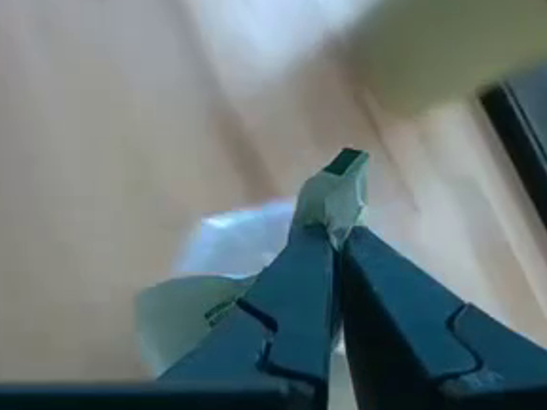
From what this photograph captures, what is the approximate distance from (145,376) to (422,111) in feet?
0.759

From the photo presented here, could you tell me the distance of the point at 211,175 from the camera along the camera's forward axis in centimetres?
26.9

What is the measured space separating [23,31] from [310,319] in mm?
210

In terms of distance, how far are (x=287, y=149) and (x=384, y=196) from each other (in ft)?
0.216

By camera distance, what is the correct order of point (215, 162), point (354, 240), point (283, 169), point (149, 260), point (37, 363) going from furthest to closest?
point (283, 169)
point (215, 162)
point (149, 260)
point (37, 363)
point (354, 240)

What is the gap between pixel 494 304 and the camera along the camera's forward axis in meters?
0.358

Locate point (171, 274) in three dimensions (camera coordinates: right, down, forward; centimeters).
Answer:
(-3.8, 2.6, 23.9)

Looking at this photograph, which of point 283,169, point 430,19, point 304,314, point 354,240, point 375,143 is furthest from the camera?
point 375,143

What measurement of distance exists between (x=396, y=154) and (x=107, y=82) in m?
0.174

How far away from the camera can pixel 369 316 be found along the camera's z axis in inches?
3.35

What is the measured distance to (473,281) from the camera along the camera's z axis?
353 mm

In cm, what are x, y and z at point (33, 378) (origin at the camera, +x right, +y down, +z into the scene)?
(-7.4, 5.3, 19.7)

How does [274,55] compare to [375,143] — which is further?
[375,143]

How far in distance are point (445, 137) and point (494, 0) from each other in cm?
11.9

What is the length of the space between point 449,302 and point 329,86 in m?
0.276

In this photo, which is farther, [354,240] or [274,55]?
[274,55]

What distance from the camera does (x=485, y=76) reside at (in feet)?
1.091

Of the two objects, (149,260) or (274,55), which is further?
(274,55)

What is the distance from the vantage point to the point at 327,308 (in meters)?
0.077

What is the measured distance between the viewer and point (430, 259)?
338mm

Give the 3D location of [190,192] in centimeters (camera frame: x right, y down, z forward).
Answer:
(-3.4, -0.6, 25.9)

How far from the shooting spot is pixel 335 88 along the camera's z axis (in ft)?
1.128

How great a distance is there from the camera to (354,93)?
0.354 meters
